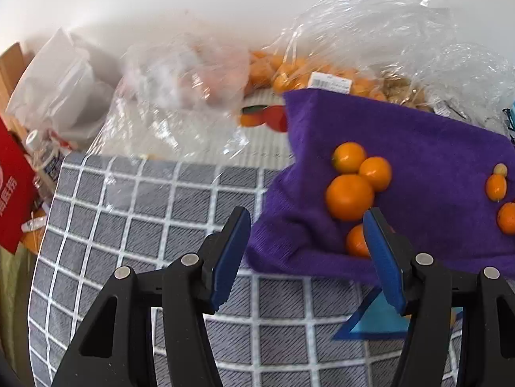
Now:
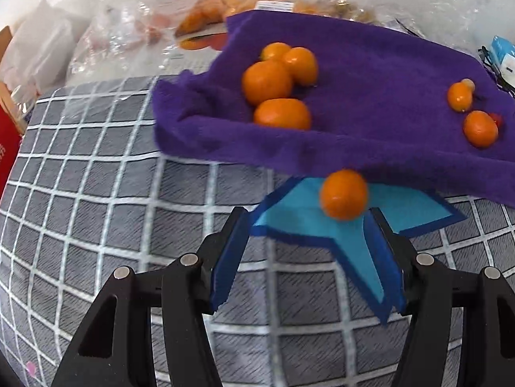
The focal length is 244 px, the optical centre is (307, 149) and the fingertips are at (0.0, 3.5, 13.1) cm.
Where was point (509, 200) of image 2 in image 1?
out of view
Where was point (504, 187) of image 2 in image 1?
out of view
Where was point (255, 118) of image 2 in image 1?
[348, 245]
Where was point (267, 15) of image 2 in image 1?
[328, 98]
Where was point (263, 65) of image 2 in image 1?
[349, 183]
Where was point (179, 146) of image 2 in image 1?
[278, 271]
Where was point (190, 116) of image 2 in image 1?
[297, 253]
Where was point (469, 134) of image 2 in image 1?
[502, 225]
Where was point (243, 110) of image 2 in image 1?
[335, 234]
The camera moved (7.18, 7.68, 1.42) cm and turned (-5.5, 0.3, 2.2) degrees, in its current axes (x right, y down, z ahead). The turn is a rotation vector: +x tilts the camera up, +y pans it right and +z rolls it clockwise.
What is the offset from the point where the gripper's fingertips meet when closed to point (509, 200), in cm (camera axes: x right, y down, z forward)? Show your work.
In image 1: out of view, so can't triangulate
Depth ≈ 16.9 cm
Right of the camera ≈ 19.4 cm
Down from the camera ≈ 4.8 cm
From the fingertips = (right, down, depth) - fingertips = (19.4, 4.8, 16.9) - (0.0, 3.5, 13.1) = (19.4, 1.3, 3.8) cm
If I closed now, would that point be between the fingertips? no
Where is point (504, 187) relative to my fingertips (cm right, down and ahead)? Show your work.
In image 1: out of view, so can't triangulate
Depth ≈ 16.6 cm
Right of the camera ≈ 18.0 cm
Down from the camera ≈ 3.4 cm
From the fingertips = (right, down, depth) - fingertips = (18.0, 3.4, 16.6) - (0.0, 3.5, 13.1) = (18.0, -0.1, 3.5) cm
If I closed now, would that point be between the fingertips? no
